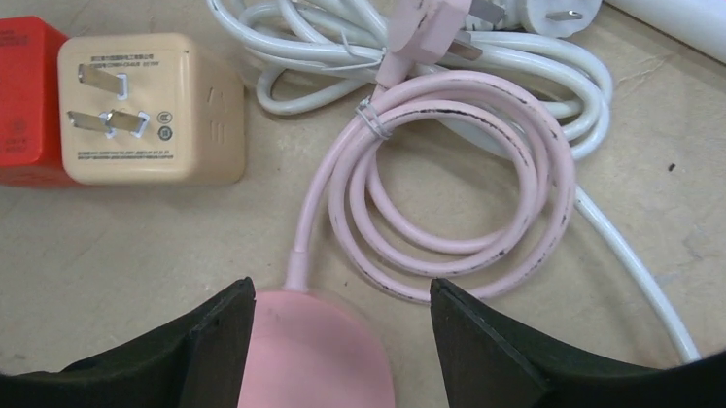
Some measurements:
check: width of the beige cube adapter < 0.03 meters? -> No
what is distance between the white plug at (550, 1) and the beige cube adapter at (151, 106)
Measure in m. -> 0.167 meters
